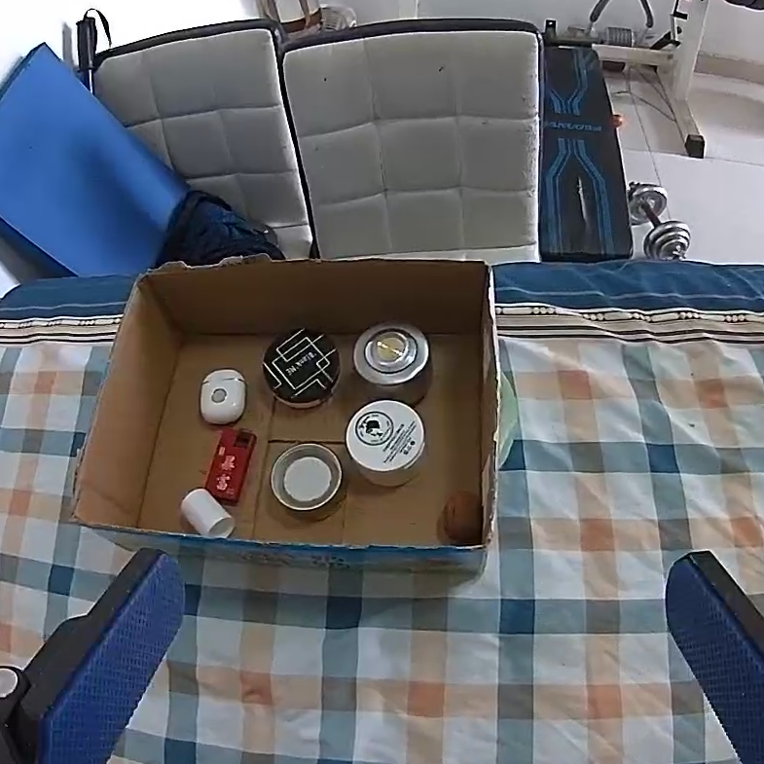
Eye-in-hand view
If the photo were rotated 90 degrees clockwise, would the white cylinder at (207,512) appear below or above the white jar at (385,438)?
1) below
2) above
2
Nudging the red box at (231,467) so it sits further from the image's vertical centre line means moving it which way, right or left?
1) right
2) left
2
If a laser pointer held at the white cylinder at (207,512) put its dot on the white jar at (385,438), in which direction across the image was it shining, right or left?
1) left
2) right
2
